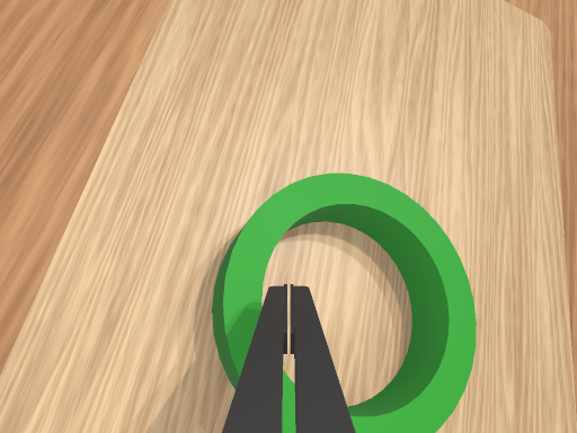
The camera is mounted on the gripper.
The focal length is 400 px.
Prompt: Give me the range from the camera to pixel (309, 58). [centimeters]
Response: 20.4 cm

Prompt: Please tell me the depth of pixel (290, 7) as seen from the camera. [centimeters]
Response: 21.1 cm

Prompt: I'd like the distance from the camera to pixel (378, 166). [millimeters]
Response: 197 mm

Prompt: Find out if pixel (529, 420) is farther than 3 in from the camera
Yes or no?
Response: Yes

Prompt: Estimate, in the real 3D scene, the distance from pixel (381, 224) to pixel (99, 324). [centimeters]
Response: 11.5 cm

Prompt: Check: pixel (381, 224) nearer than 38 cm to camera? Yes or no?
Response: Yes

